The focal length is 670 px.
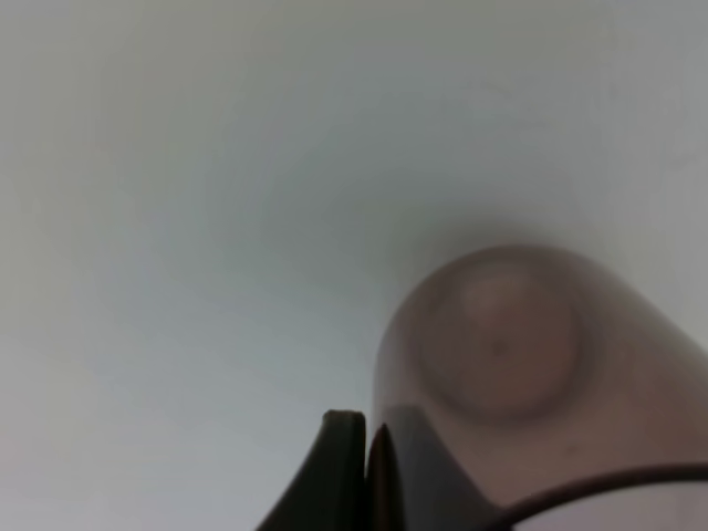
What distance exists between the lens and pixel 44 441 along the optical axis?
17.6 centimetres

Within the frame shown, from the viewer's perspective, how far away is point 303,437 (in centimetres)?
17.3

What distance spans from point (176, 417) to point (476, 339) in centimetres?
7.8

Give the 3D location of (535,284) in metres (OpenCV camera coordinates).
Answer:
(0.042, 0.005, 0.158)

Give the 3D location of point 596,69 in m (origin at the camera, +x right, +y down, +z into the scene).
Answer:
(0.051, -0.041, 0.143)

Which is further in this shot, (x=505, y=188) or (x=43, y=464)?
(x=43, y=464)

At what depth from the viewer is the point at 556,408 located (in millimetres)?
167

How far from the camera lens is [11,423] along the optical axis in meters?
0.174

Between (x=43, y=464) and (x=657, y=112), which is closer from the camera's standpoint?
(x=657, y=112)

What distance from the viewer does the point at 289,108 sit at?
148 mm

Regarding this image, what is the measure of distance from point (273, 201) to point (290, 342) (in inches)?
1.39

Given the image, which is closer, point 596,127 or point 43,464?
point 596,127

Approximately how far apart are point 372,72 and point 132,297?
78 millimetres

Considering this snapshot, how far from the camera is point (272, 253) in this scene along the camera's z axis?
6.24 inches

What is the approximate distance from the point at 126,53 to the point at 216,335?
6.7cm

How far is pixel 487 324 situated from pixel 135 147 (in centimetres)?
9.1

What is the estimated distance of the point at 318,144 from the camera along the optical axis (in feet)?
0.494

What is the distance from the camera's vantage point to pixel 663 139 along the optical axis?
147 millimetres

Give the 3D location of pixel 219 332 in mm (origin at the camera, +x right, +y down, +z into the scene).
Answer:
(-33, 17, 165)

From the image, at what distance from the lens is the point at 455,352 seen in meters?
0.163
